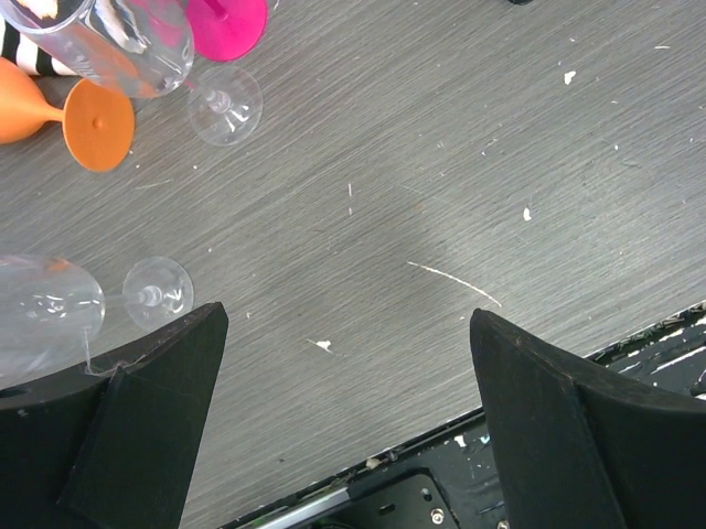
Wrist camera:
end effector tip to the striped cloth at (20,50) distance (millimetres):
437
